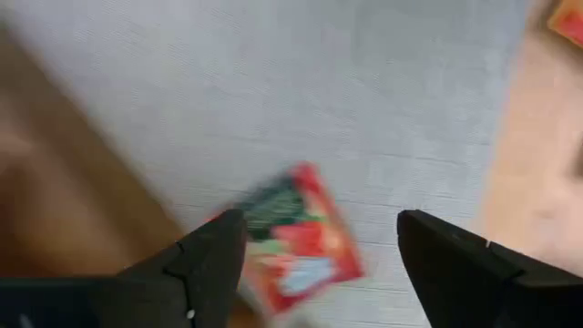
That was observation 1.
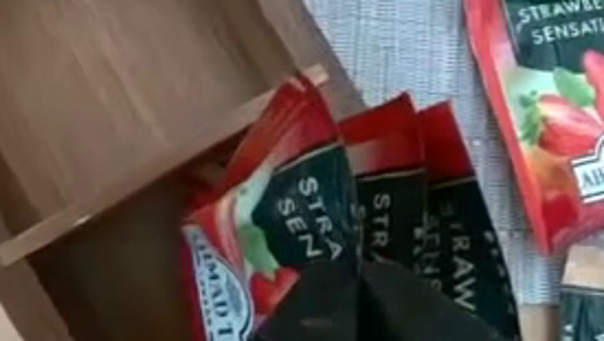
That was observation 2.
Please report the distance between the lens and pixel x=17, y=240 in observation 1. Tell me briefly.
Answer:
Somewhere near 16.8 centimetres.
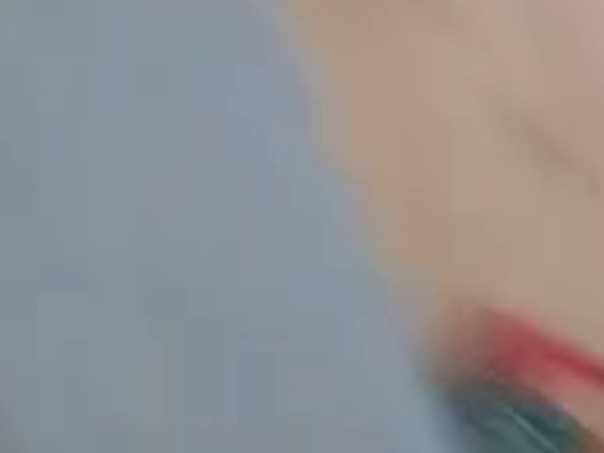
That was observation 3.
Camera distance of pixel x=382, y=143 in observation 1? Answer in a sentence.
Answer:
The depth is 17.2 centimetres.
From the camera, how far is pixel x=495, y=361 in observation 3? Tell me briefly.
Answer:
20.6 centimetres or so.
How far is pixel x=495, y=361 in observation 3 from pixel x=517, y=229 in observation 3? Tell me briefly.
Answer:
roughly 2.7 centimetres
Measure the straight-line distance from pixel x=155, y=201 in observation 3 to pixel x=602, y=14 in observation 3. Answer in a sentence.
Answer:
That's roughly 10.3 centimetres.
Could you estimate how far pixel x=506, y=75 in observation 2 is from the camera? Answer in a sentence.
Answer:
It's roughly 19.7 centimetres from the lens.
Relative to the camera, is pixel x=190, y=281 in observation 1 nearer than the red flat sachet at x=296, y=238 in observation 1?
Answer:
yes
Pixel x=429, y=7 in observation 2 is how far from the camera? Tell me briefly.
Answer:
Roughly 19.7 centimetres from the viewpoint.
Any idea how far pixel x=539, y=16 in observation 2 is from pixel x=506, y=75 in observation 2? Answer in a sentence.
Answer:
I'd say 2.0 centimetres.
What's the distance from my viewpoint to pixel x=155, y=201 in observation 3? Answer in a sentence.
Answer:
The camera is 19.3 centimetres from pixel x=155, y=201 in observation 3.
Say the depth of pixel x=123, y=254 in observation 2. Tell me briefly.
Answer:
Somewhere near 17.6 centimetres.
